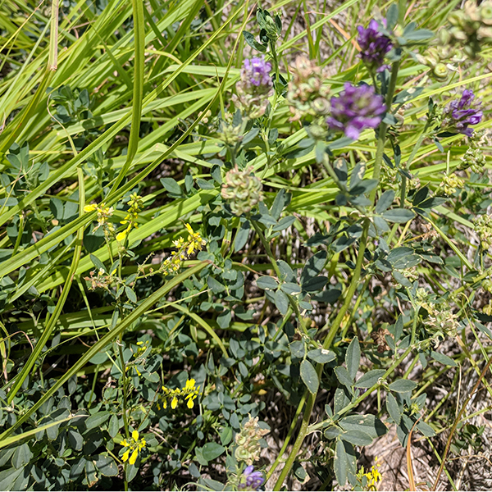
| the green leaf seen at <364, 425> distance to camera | 11.2 inches. |
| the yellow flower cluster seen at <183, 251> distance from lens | 12.5 inches. |
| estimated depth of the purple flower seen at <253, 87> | 9.3 inches. |
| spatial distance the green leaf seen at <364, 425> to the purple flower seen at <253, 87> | 6.7 inches. |
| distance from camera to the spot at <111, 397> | 12.6 inches. |
